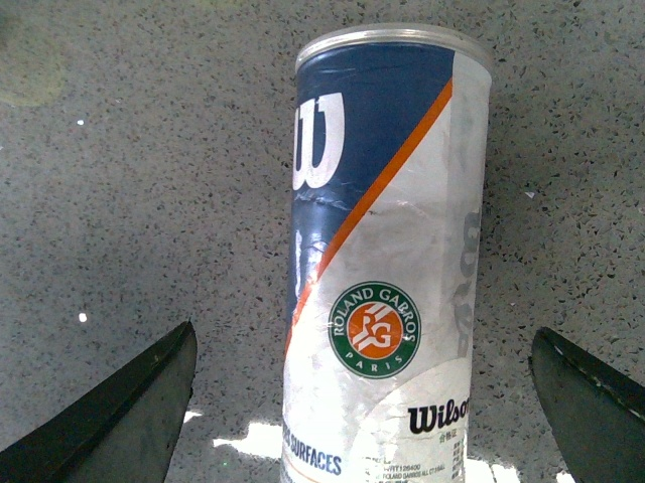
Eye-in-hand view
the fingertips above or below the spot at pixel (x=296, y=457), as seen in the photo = above
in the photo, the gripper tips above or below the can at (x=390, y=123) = below
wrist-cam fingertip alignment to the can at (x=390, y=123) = right: 1 cm, up: 4 cm
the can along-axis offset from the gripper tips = 5 cm
